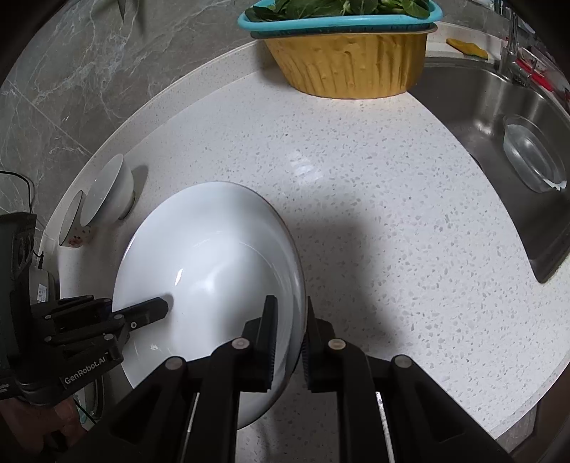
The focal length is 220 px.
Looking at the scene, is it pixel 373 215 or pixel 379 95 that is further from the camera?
pixel 379 95

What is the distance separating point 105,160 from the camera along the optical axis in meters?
0.356

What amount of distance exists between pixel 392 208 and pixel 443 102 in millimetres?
455

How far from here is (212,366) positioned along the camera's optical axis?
0.206 ft

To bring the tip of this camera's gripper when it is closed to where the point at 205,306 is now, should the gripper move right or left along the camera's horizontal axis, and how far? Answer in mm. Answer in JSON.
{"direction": "left", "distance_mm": 68}

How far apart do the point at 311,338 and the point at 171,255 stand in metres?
0.135

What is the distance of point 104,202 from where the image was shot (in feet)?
0.680

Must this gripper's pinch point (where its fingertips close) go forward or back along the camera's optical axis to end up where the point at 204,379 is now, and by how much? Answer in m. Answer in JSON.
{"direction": "back", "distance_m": 0.072}

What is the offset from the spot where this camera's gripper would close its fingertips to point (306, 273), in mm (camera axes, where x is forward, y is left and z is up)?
(39, -16, 14)

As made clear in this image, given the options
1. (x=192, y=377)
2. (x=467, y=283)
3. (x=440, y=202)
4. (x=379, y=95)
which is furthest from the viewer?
(x=379, y=95)

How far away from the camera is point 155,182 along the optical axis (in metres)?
0.276

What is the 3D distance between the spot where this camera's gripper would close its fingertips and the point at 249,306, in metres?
0.041

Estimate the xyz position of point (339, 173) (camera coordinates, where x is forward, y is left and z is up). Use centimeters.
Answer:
(18.9, -5.0, 6.5)

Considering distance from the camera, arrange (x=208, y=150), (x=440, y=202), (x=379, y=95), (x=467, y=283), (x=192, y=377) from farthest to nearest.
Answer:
(x=208, y=150) > (x=379, y=95) > (x=440, y=202) > (x=467, y=283) > (x=192, y=377)

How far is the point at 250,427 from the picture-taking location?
13.6 centimetres

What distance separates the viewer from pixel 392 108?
0.649 feet

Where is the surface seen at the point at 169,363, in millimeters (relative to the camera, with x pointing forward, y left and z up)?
(63, 42, -43)

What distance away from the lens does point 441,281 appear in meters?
0.134

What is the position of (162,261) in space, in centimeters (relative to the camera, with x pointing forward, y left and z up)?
(16.1, 10.1, -1.3)

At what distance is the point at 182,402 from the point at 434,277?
0.568 ft

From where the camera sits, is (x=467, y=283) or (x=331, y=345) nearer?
(x=331, y=345)

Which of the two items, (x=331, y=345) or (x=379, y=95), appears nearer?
(x=331, y=345)

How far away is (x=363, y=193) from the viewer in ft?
0.576

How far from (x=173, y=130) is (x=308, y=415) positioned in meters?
0.443

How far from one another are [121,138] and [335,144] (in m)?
0.447

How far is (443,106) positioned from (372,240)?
0.489 m

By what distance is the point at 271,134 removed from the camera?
0.232m
